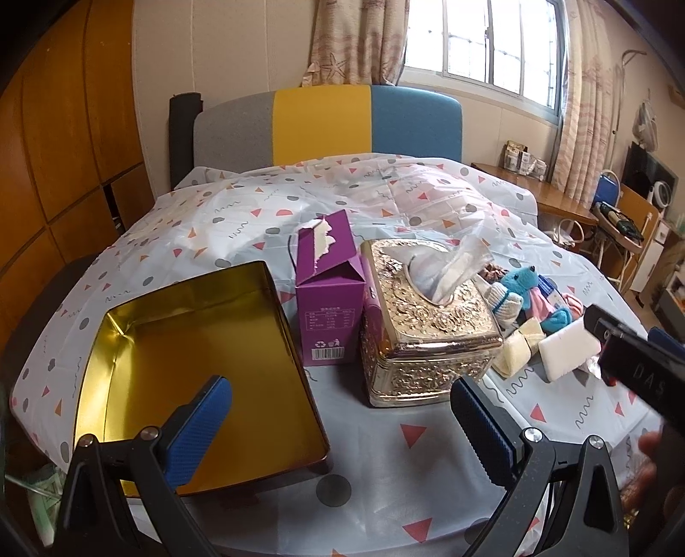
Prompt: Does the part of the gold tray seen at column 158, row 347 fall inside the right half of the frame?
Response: no

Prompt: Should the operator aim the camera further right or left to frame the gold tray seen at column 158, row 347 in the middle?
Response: left

